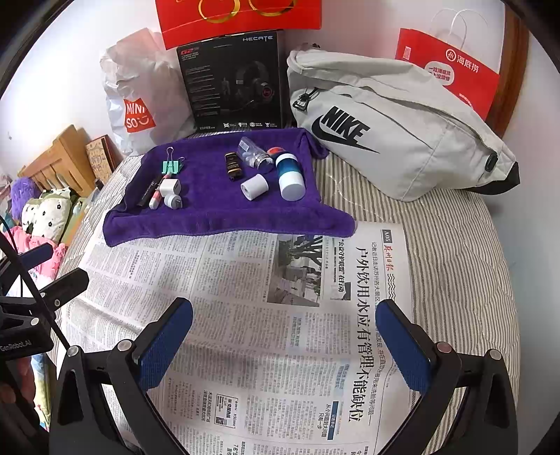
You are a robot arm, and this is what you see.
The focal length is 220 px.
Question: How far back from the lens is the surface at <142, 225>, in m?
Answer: Estimated at 0.272 metres.

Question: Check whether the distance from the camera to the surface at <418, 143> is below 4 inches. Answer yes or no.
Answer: no

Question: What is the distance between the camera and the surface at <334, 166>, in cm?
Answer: I'd say 35.8 centimetres.

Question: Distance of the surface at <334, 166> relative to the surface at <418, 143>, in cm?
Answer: Estimated: 16.2 centimetres.

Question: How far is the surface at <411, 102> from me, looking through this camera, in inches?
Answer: Somewhere near 8.0 inches.

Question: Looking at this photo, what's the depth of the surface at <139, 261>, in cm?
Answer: Depth: 26.8 centimetres.

